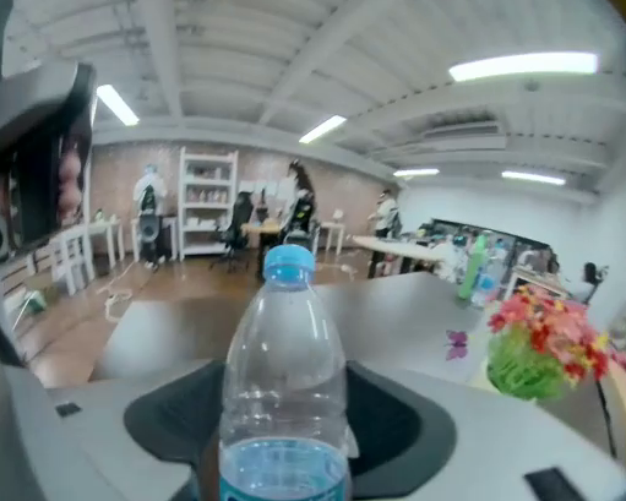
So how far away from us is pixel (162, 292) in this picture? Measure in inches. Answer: About 74.1 inches.
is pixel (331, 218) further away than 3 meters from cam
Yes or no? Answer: yes
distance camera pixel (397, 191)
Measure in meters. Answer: Around 6.310 meters.
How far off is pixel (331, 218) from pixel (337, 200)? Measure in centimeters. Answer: Looks like 55.8 centimeters.
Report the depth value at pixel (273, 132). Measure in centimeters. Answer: Somewhere near 364.2 centimeters.
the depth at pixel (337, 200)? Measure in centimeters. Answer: That's 526.5 centimeters.
